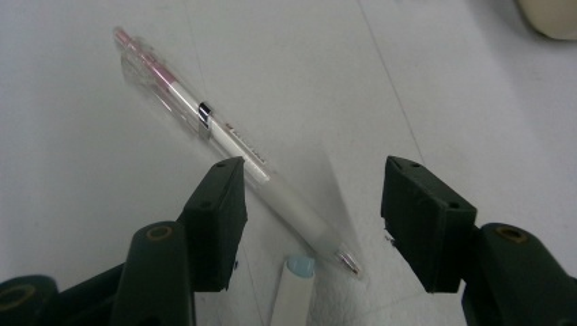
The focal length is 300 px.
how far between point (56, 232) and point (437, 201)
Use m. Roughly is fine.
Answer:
Around 0.13 m.
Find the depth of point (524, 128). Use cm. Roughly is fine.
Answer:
Around 16 cm.
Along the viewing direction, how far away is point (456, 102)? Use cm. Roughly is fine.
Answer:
Around 15 cm.
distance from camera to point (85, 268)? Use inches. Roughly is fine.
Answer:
Around 4 in.
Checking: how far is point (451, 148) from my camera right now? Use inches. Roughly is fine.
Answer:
Around 6 in.
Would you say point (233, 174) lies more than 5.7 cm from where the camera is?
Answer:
Yes.
